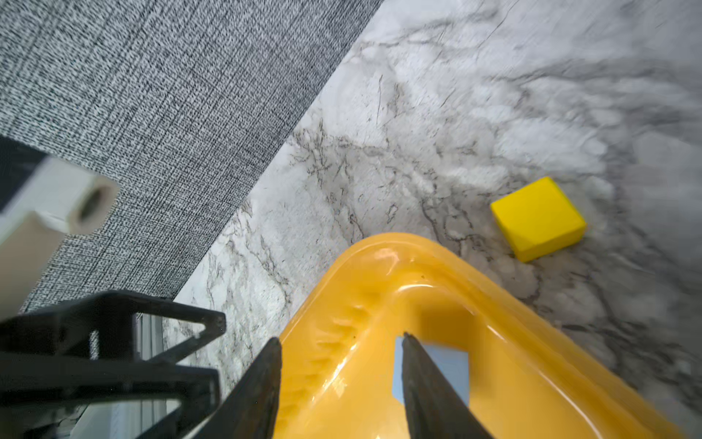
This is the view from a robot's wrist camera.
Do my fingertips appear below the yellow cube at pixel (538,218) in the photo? yes
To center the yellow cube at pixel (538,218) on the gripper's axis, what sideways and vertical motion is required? 10.2 cm right, then 2.8 cm up
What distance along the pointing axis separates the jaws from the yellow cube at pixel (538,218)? 5.3 cm
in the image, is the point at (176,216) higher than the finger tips yes
